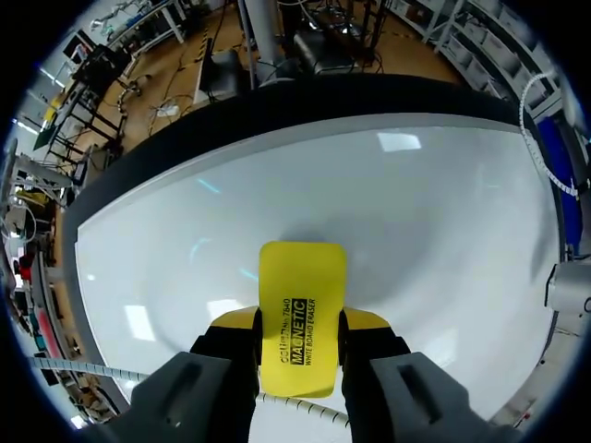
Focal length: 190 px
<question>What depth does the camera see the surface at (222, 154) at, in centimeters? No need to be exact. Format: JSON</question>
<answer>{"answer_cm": 14}</answer>
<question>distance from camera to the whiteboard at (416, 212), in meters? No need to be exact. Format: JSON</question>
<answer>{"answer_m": 0.13}</answer>
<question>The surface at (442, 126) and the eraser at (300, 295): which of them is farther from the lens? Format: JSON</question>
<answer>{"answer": "surface at (442, 126)"}</answer>
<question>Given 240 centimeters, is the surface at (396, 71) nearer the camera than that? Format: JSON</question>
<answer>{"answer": true}</answer>
